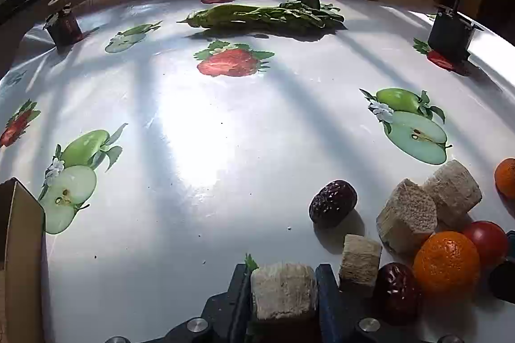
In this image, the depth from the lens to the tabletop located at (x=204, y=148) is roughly 0.172 meters.
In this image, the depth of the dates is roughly 0.135 meters.
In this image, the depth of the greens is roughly 0.269 meters.
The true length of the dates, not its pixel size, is 0.028 meters.
